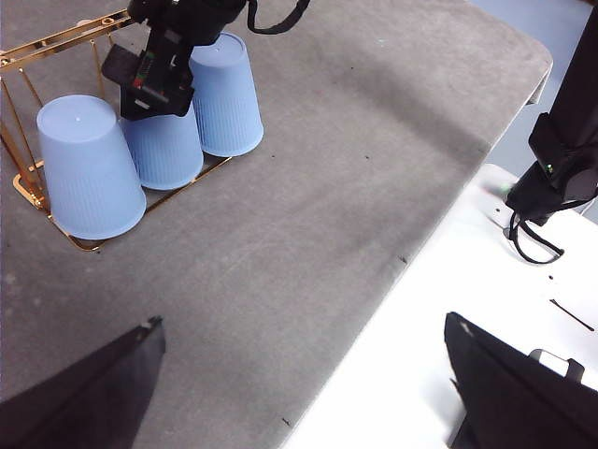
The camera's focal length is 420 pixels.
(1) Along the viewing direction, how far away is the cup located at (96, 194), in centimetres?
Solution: 35.4 centimetres
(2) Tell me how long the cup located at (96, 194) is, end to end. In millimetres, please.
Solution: 125 millimetres
